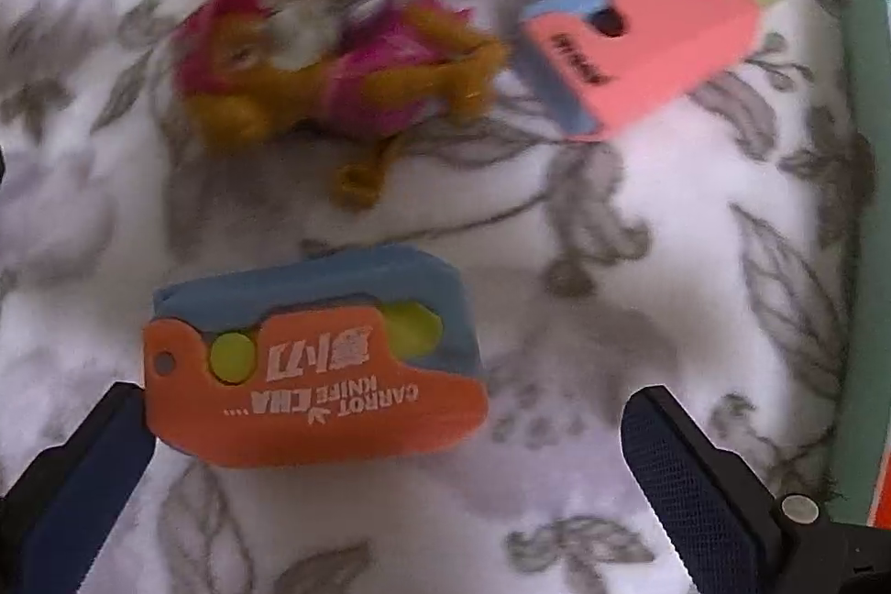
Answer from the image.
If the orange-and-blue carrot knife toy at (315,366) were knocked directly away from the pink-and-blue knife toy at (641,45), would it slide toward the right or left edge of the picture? left
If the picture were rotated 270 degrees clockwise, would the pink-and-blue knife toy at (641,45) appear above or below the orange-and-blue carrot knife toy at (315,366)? above
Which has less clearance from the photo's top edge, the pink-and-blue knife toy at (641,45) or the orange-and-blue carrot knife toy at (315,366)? the pink-and-blue knife toy
